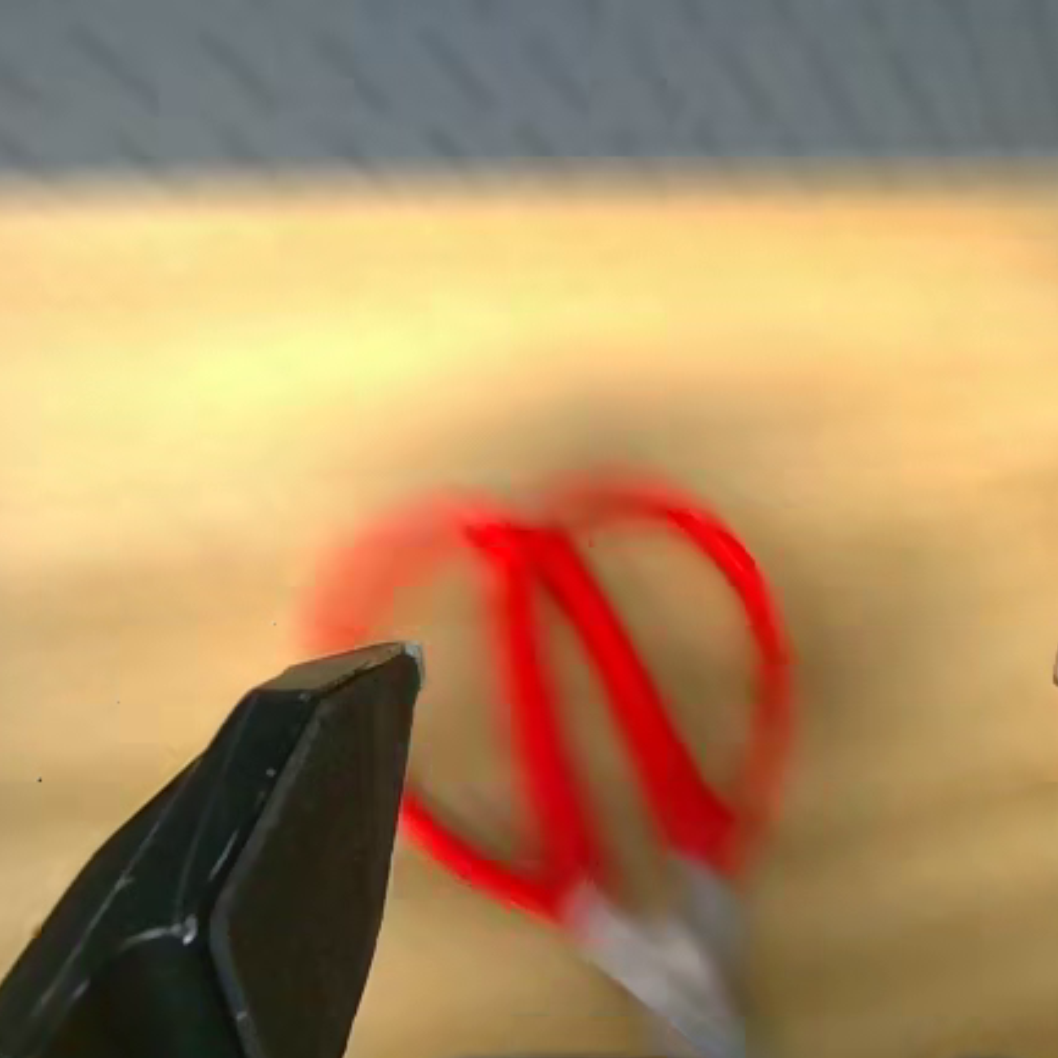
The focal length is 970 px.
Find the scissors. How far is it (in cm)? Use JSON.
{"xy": [675, 959], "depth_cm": 17.1}
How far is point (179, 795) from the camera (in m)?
0.07
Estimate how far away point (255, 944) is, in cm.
6.5
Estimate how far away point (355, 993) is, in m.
0.08
